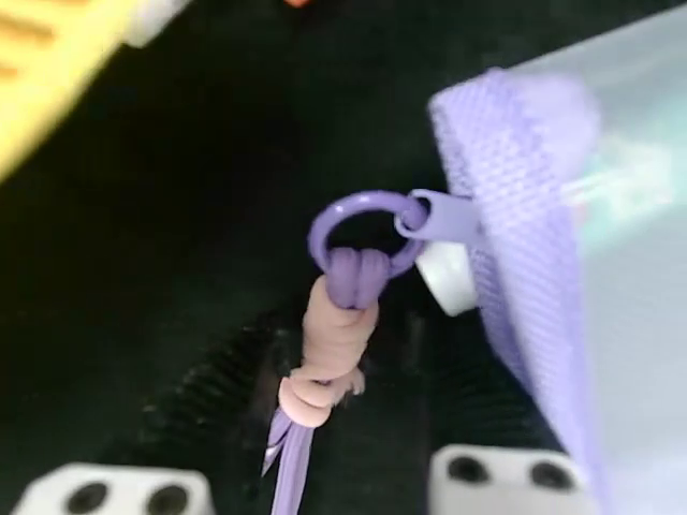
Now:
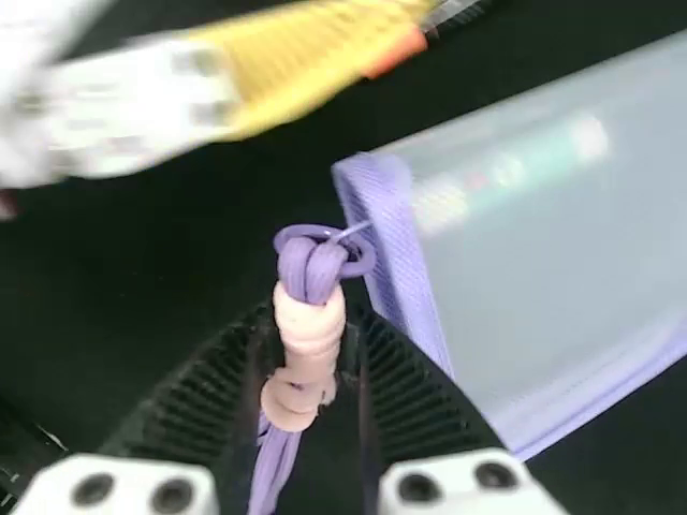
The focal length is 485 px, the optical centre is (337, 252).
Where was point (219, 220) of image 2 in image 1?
[92, 297]
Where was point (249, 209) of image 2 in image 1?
[136, 276]
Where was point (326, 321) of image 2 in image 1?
moved
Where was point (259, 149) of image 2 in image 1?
[123, 174]
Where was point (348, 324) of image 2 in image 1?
moved
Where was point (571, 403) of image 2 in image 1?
out of view
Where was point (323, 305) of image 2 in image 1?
moved
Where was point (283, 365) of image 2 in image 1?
moved
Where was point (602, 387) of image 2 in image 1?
out of view
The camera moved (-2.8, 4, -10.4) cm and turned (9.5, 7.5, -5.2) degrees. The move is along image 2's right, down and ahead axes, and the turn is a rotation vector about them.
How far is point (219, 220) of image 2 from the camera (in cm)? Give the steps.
Same point in image 1: (92, 297)
Lens distortion: small
With the camera's turn undone = (92, 297) rotated by (-9.5, -7.5, 5.2) degrees = (-10, 359)
Parallax in x = -10 - 219 = -229 px
Pixels from centre = -10 - 337 = -347 px
Depth = (focal length · move right - pixels from centre · move ahead) / parallax = (485 · (-2.8) - (-347) · (-10.4)) / (-229) = (-1358 - 3608.8) / (-229) = -4966.8 / (-229) = 21.7 cm
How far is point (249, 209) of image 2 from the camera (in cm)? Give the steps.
Same point in image 1: (136, 276)
Lens distortion: small
With the camera's turn undone = (136, 276) rotated by (-9.5, -7.5, 5.2) degrees = (46, 339)
Parallax in x = 46 - 249 = -203 px
Pixels from centre = 46 - 337 = -291 px
Depth = (focal length · move right - pixels from centre · move ahead) / parallax = (485 · (-2.8) - (-291) · (-10.4)) / (-203) = (-1358 - 3026.4) / (-203) = -4384.4 / (-203) = 21.6 cm
